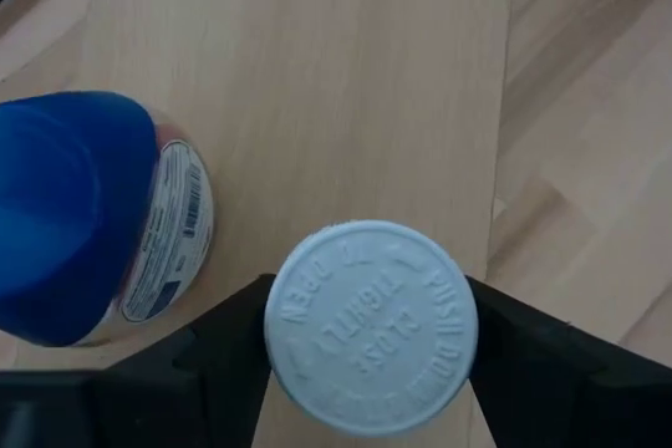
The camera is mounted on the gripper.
Operator: In a horizontally flipped copy of this photo, which side of the blue-capped bottle seen at <39, 218> would the white-capped bottle seen at <370, 326> be on: right or left?
Robot: left
Operator: Is the blue-capped bottle seen at <39, 218> closest to the right or left edge of the photo?
Robot: left
Operator: If a banner gradually covered the image from the top down, which of the blue-capped bottle seen at <39, 218> or the white-capped bottle seen at <370, 326> would be hidden first?
Robot: the blue-capped bottle
